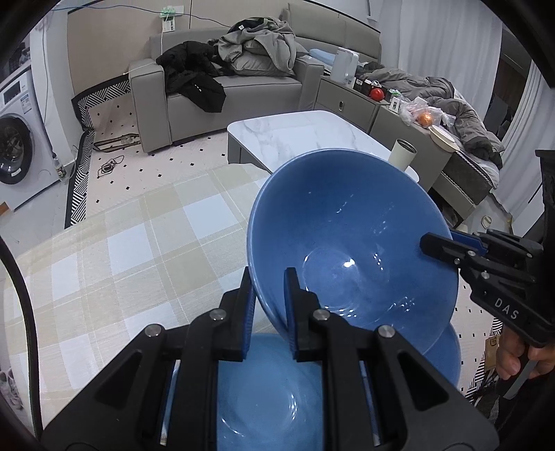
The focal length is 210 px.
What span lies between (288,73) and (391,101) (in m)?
1.247

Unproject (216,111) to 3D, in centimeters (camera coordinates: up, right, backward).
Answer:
(92.8, -45.5, -158.3)

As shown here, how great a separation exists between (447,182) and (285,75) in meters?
2.046

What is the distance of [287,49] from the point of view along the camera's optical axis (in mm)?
1641

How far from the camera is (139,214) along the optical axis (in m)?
0.421

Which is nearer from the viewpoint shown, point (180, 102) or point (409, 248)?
point (409, 248)

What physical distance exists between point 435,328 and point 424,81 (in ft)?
9.950

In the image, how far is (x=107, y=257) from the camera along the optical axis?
337 mm

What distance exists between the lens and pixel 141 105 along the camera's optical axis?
3.906 ft

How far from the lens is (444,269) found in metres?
0.166

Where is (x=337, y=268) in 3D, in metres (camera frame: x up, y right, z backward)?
(-0.052, 0.074, -0.224)

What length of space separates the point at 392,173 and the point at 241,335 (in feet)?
0.712

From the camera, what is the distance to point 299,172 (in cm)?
18.8

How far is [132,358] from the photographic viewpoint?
0.178 feet

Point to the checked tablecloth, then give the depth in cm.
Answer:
(114, 250), 35.2 cm

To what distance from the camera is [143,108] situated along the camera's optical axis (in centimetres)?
121.4

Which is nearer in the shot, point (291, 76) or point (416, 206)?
point (416, 206)

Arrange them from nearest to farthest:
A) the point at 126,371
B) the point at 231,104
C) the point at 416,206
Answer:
the point at 126,371 → the point at 416,206 → the point at 231,104
